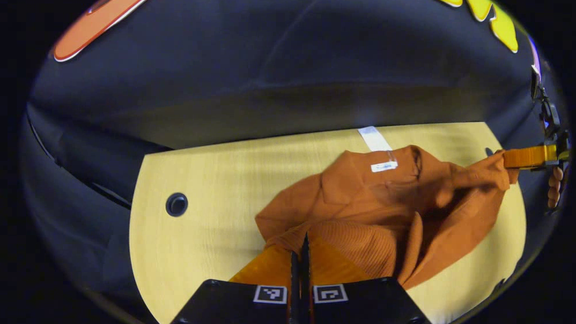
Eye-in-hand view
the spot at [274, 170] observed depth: 33.3 centimetres
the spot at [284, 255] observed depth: 11.1 centimetres
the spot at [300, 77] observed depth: 18.8 centimetres
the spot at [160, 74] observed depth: 15.5 centimetres
